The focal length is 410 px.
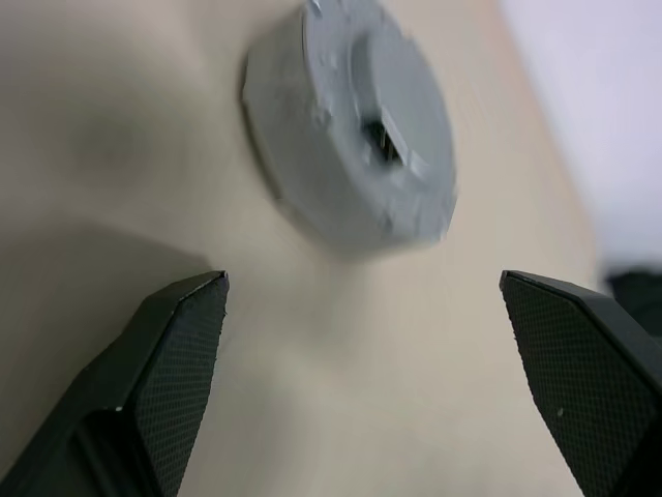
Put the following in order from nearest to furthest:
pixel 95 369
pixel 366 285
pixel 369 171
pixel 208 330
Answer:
pixel 95 369 < pixel 208 330 < pixel 369 171 < pixel 366 285

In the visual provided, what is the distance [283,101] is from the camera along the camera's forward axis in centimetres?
10.1

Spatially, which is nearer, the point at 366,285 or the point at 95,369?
the point at 95,369

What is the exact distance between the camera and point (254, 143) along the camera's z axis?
4.47 inches

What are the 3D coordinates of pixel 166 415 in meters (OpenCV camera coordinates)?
(-0.027, 0.027, 0.066)

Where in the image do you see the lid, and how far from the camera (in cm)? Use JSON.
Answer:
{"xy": [356, 115], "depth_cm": 10.4}

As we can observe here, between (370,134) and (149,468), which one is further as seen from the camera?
(370,134)

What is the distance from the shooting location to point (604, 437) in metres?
0.07

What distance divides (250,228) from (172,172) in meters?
0.03

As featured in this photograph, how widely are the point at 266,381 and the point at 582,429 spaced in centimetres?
6.8

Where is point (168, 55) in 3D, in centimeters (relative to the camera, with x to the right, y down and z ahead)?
(-3.9, -4.7, 9.7)

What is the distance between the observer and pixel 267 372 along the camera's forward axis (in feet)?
0.34

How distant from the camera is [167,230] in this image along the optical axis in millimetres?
92

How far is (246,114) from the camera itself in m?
0.11

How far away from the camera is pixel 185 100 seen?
0.325 ft

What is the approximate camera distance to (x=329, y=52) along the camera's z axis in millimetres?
101

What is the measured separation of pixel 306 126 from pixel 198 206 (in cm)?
3.3
